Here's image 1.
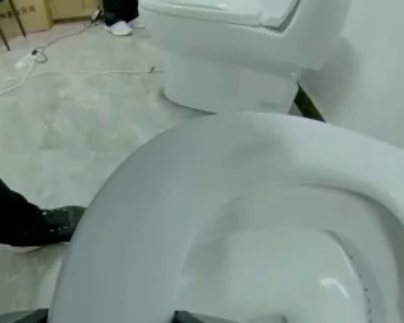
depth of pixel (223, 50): 86 centimetres.
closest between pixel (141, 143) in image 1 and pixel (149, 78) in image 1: Pixel (141, 143) in image 1.
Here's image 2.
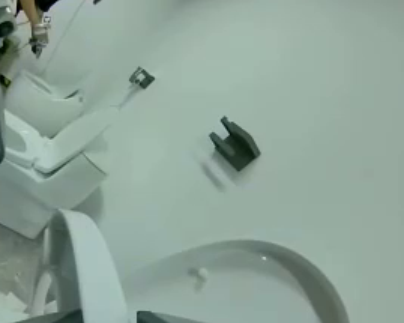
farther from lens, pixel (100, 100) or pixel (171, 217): Pixel (100, 100).
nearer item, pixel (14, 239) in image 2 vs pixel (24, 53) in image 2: Pixel (14, 239) in image 2.
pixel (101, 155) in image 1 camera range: 77 centimetres.
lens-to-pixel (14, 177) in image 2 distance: 74 centimetres.
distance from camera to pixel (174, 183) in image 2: 94 centimetres.
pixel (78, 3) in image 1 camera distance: 171 centimetres.
